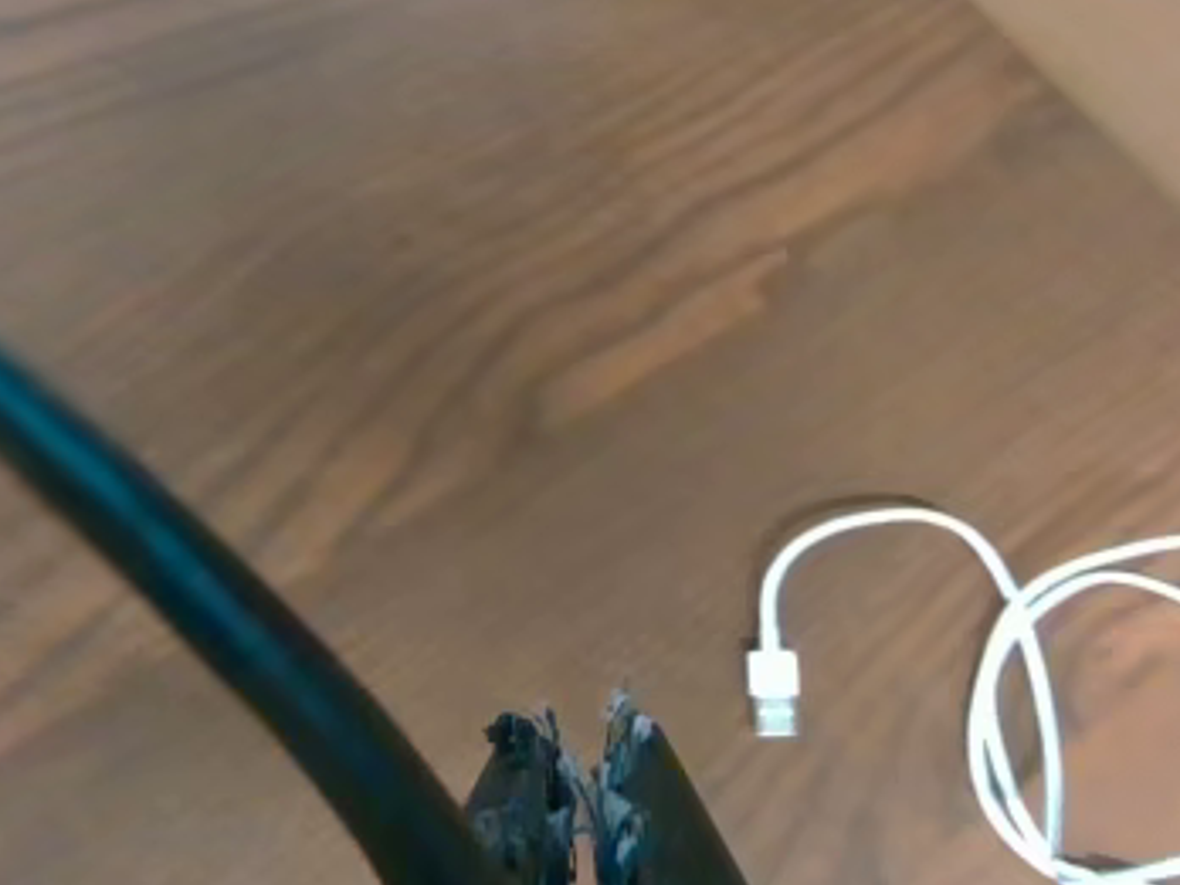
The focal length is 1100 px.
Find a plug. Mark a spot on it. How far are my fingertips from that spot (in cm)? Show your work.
Where the fingertips would meet: pixel (556, 828), depth ≈ 9.5 cm
Plug: pixel (778, 683), depth ≈ 34.7 cm
Ahead = object depth - fingertip depth = 34.7 - 9.5 = 25.2 cm
Right of the fingertips ≈ 6.9 cm
Down from the fingertips ≈ 4.7 cm
Distance = √(ahead² + right² + down²) = √(25.2² + 6.9² + 4.7²) = 26.5 cm
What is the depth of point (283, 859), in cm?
32.1
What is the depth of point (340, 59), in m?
0.444
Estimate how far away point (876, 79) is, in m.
0.462
